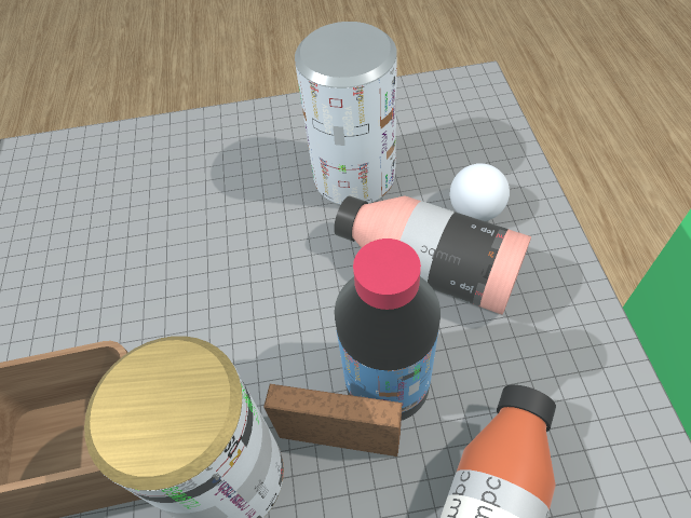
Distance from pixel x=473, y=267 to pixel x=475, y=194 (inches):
2.7
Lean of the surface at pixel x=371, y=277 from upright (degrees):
90
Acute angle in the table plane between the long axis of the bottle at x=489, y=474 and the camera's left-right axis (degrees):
65
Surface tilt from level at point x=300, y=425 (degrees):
90
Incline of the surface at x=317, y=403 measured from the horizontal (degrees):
0
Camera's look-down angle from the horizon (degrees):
55
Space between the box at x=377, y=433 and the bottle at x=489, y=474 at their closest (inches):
1.3
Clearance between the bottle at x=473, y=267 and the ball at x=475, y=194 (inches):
0.6
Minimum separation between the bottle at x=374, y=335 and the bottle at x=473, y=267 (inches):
1.5
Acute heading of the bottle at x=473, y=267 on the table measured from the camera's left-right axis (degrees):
26
